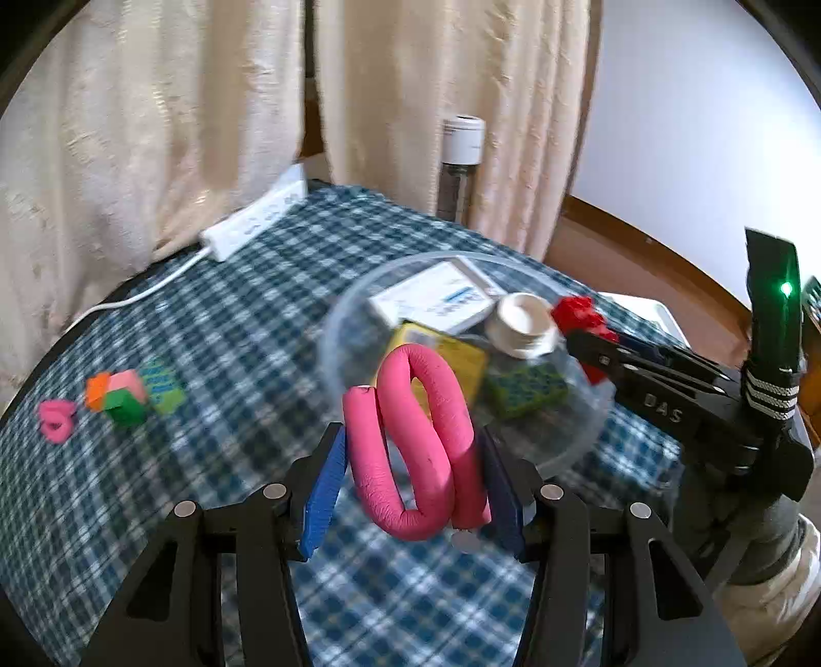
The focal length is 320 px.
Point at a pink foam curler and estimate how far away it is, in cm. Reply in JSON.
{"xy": [440, 457], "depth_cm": 10.1}
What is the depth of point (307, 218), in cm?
41.6
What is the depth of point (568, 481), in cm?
18.4
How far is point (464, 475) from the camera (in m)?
0.102
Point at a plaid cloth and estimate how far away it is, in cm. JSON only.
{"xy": [237, 327], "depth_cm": 27.2}
